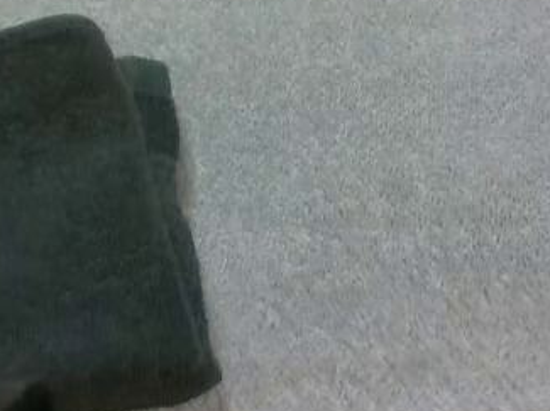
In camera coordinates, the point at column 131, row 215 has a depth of 15.2 inches.
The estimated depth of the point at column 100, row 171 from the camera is 15.5 inches.
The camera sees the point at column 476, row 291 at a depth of 16.5 inches.
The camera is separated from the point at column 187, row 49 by 17.8 inches.
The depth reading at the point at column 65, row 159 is 15.5 inches.
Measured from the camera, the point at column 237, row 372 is 15.7 inches away.
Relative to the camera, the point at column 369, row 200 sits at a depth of 17.0 inches.
